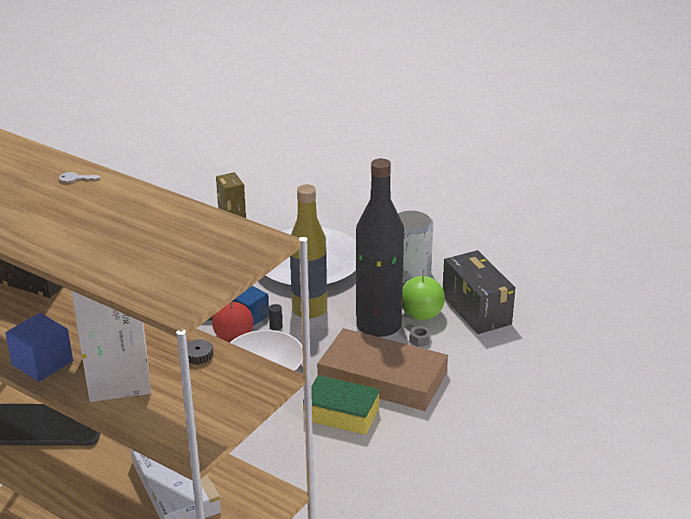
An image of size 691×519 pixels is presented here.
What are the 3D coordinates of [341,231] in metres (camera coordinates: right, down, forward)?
(-0.007, -0.053, 2.161)

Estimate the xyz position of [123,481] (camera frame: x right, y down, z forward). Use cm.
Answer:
(-26.1, 26.0, 135.6)

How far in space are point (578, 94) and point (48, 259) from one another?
5.836 ft

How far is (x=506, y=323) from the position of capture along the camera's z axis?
190.6 centimetres

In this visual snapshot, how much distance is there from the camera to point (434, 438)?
5.521 feet

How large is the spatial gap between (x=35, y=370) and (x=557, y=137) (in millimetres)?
1519

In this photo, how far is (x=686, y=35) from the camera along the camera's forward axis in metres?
2.937

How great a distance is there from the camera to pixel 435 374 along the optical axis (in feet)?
5.734

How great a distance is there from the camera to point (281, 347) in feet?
6.060

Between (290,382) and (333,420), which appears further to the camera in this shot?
(333,420)

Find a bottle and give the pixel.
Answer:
[315,254]

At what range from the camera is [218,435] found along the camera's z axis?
1164 millimetres

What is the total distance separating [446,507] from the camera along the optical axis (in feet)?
5.146

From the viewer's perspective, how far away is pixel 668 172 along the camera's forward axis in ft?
7.687

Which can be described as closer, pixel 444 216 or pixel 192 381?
pixel 192 381

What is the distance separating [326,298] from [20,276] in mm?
670

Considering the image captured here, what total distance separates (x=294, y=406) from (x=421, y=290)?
301 millimetres

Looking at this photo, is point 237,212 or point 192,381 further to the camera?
point 237,212

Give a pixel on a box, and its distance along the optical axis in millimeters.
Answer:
(385, 368), 1762 millimeters
